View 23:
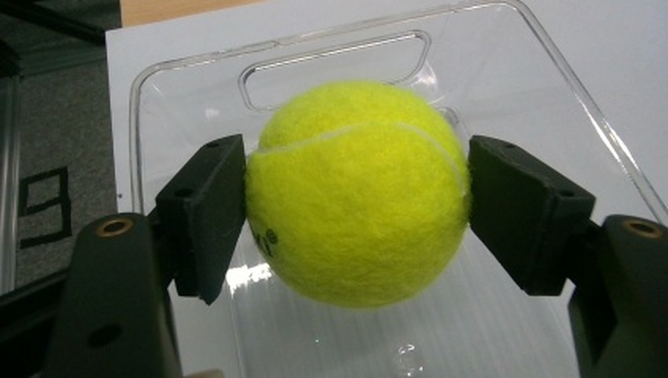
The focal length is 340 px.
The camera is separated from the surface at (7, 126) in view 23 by 97.3 cm.
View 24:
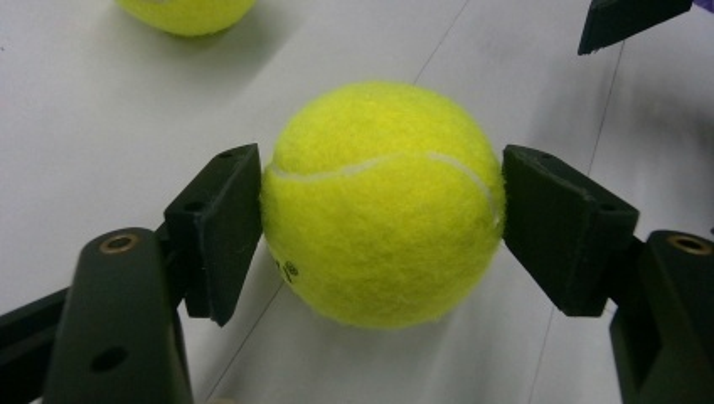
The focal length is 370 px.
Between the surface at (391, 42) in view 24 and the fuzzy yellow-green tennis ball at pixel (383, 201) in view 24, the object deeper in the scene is the surface at (391, 42) in view 24.
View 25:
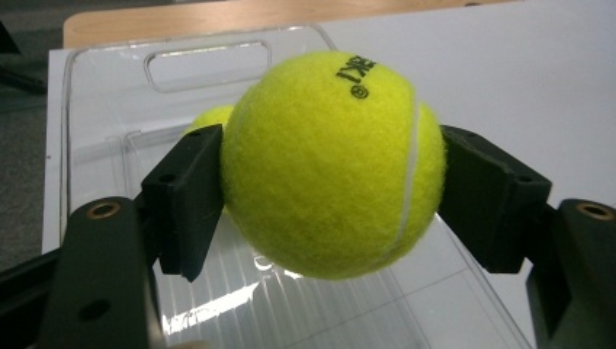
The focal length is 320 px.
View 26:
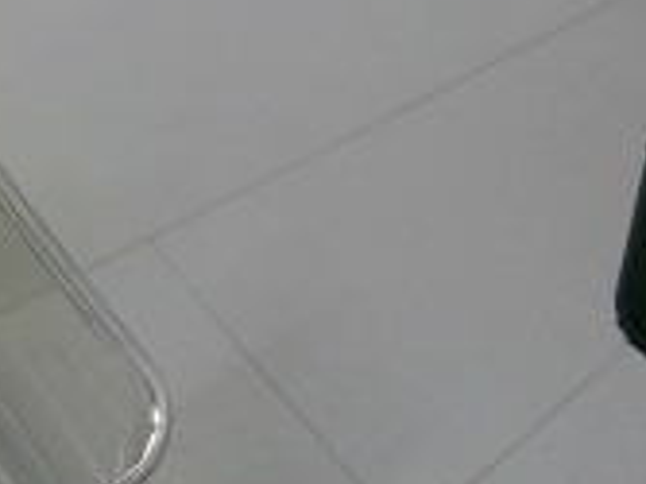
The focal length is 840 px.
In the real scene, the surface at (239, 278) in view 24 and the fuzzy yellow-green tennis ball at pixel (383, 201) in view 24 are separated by 4.3 cm, point to point.
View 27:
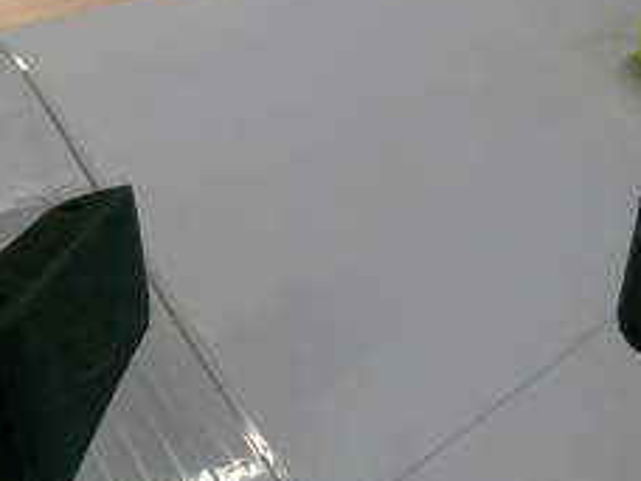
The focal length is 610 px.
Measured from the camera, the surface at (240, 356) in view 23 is 15.5 cm away.
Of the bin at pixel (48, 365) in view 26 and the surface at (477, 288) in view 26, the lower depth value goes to the bin at pixel (48, 365) in view 26.
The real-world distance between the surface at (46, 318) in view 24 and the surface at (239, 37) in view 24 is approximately 13.5 cm.
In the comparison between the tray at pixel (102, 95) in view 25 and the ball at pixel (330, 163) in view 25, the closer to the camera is the ball.
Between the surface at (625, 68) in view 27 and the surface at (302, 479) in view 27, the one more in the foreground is the surface at (302, 479) in view 27.
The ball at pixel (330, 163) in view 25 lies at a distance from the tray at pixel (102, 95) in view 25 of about 22.3 cm.
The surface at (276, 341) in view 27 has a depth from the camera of 23.8 cm.
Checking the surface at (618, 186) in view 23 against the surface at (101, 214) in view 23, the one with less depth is the surface at (618, 186) in view 23.
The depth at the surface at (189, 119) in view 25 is 25.6 cm.
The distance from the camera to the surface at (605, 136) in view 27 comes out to 35.3 cm.
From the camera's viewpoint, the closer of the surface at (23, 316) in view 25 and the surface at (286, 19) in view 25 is the surface at (23, 316) in view 25.
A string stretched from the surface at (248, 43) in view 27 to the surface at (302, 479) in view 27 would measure 24.7 cm.
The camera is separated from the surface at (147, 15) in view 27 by 36.0 cm.
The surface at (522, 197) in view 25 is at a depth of 7.5 cm.
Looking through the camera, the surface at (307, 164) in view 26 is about 23.1 cm away.
